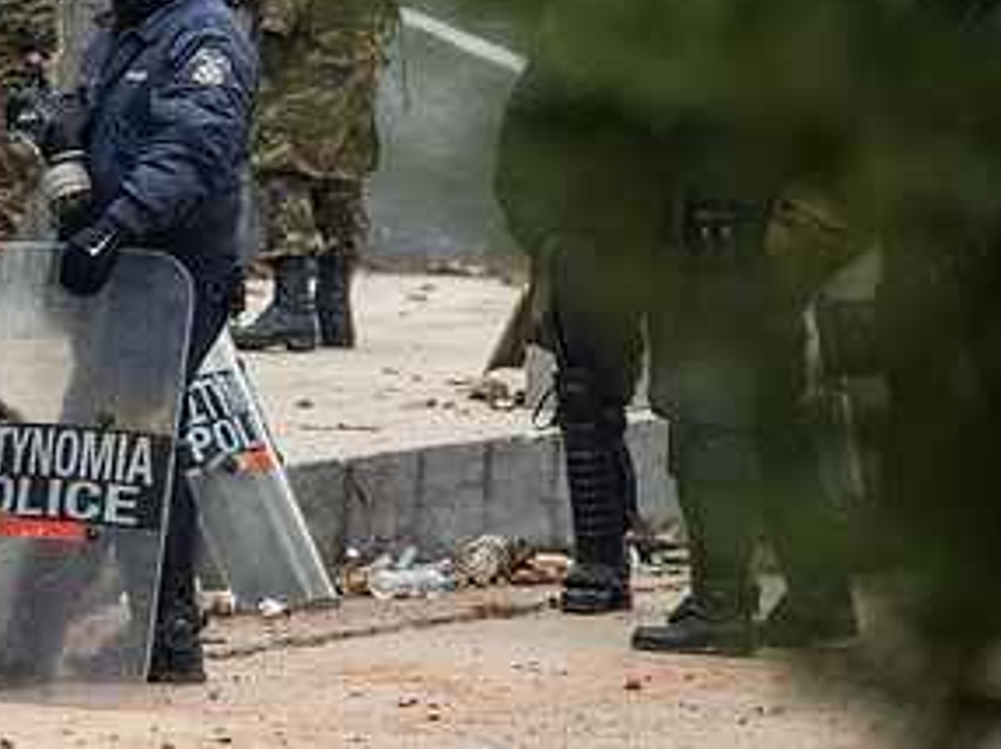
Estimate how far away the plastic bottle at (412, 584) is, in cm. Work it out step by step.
Edges: (368, 584), (456, 581)
Real span ≈ 23.9 cm
Span in pixels = √((456 - 368)² + (584 - 581)²) = 88 px
Focal length ≈ 7150 px
Distance from the camera = focal length × real span / span in pixels = 7150 × 23.9 / 88 = 1941.9 cm
